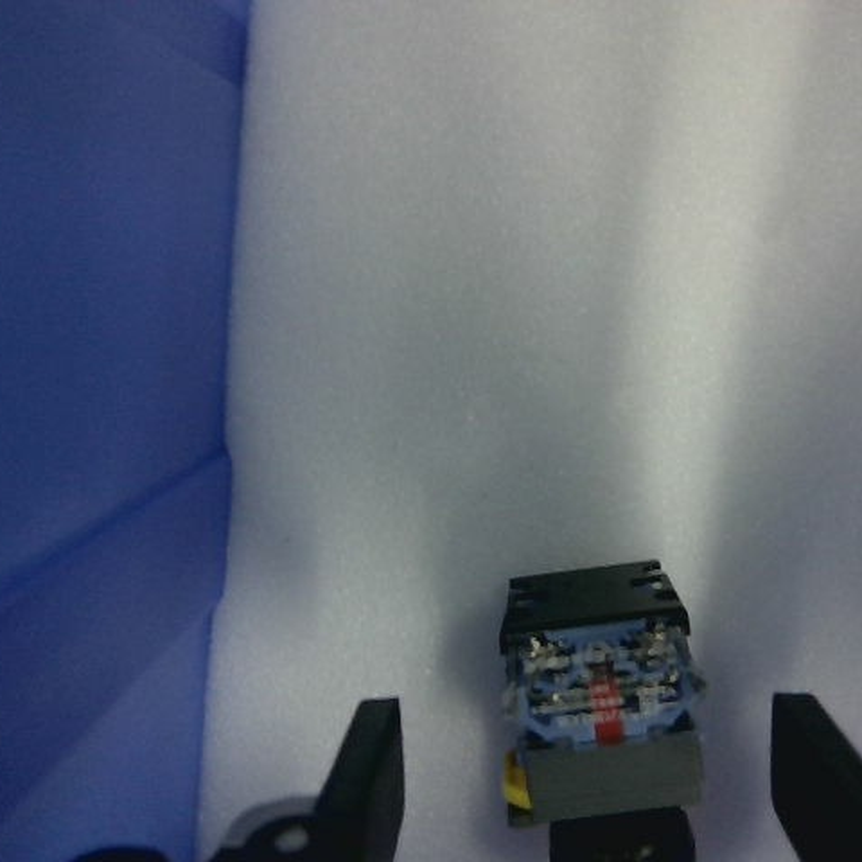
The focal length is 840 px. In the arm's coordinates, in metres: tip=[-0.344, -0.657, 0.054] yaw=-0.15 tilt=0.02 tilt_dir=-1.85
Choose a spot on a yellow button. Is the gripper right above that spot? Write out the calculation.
Yellow button: at (516, 783)
Spot straight below the gripper: (584, 731)
Gap right in the image ≈ -0.012 m
Gap up in the image ≈ -0.011 m
Image right, in the arm's axes = (cos(yaw), sin(yaw)) = (cos(-0.15), sin(-0.15)) = (0.989, -0.149)
Image up, in the arm's axes = (-sin(yaw), cos(yaw)) = (0.149, 0.989)
Move = gap right × image right + gap up × image up = -0.012 × (0.989, -0.149) + (-0.011) × (0.149, 0.989) = (-0.014, -0.009) m
New position = tip + move = (-0.344, -0.657) + (-0.014, -0.009) = (-0.358, -0.666) m
Length of the move = √((-0.014)² + (-0.009)²) = 0.017 m
Lined up (within 0.02 m)? 0.017 < 0.02, so yes
